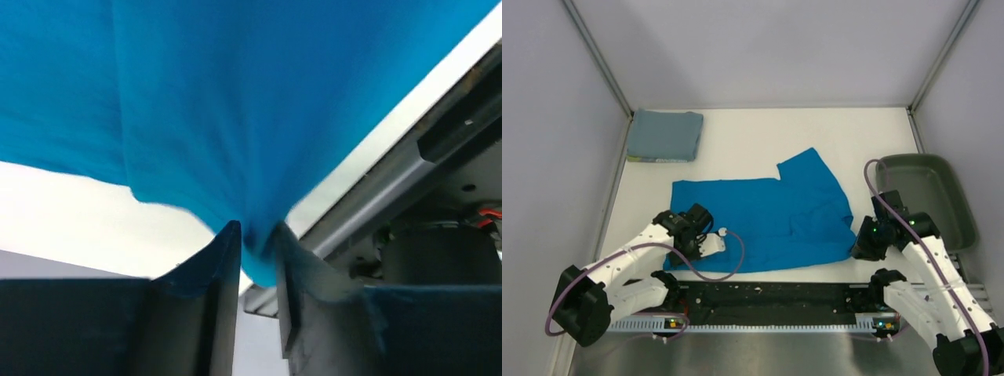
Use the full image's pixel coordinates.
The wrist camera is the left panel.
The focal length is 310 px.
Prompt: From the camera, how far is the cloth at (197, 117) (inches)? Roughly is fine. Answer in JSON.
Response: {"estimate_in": 6}

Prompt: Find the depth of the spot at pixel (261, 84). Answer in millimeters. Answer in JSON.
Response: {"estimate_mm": 123}

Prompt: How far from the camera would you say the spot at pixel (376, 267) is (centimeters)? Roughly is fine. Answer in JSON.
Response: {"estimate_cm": 25}

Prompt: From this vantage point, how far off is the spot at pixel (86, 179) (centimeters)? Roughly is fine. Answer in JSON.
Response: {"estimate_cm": 20}

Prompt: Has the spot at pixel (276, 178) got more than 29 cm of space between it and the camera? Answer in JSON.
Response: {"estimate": false}

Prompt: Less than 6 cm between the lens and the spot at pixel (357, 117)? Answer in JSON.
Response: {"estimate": false}

